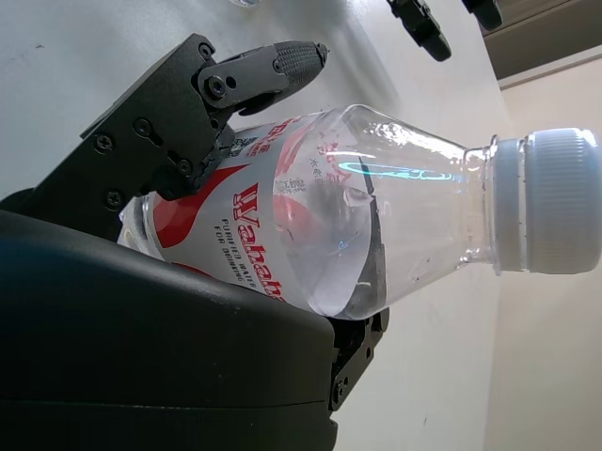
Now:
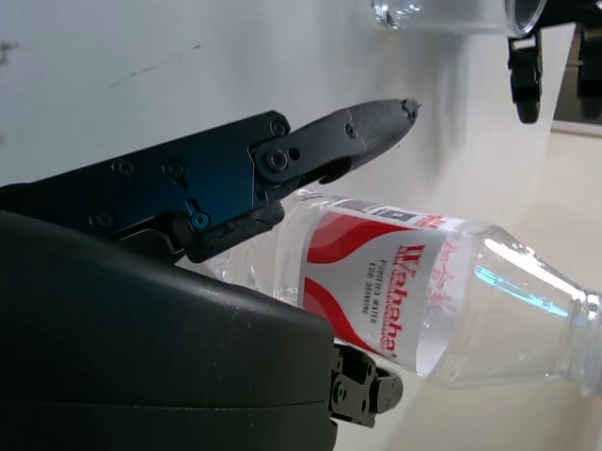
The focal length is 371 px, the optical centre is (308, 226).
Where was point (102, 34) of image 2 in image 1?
out of view
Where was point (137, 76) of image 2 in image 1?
out of view
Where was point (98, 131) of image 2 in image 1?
out of view
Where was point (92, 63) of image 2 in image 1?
out of view
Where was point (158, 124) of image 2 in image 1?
[28, 121]
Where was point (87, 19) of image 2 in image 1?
out of view
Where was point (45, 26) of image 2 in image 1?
out of view
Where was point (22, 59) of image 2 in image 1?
out of view
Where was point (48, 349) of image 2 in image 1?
on the gripper
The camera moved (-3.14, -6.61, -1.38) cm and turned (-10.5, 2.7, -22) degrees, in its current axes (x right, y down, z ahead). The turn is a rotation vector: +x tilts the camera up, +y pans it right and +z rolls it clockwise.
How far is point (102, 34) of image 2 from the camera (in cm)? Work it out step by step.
Match in image 1: out of view, so can't triangulate
Depth ≈ 11.6 cm
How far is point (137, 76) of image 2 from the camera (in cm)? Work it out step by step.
Match in image 1: out of view, so can't triangulate
Depth ≈ 12.8 cm
